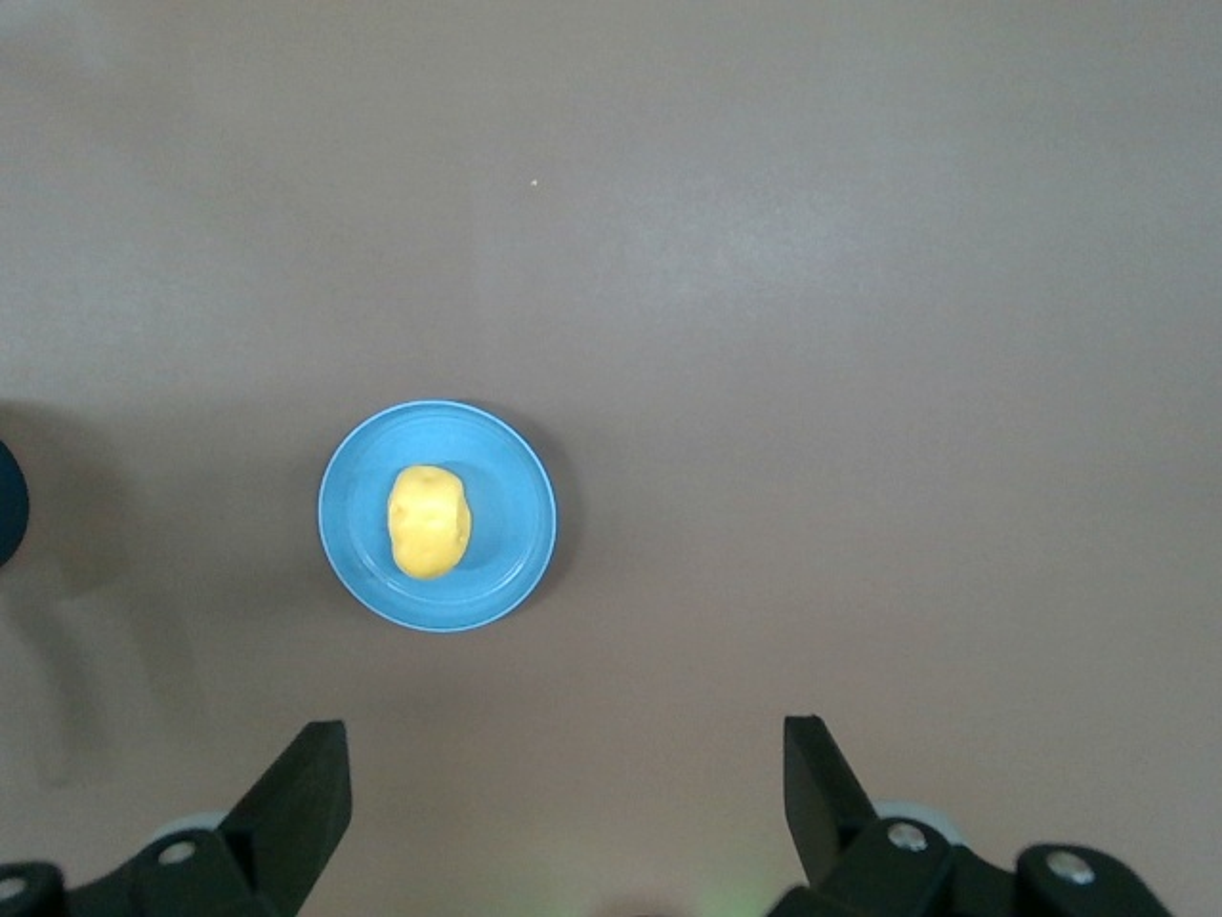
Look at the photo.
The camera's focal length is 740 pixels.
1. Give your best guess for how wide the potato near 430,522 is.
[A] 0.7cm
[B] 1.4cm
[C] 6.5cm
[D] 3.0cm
[C] 6.5cm
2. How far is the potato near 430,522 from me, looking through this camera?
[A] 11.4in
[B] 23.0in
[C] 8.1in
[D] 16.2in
[B] 23.0in
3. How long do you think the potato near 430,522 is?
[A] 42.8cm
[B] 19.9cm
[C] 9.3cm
[C] 9.3cm
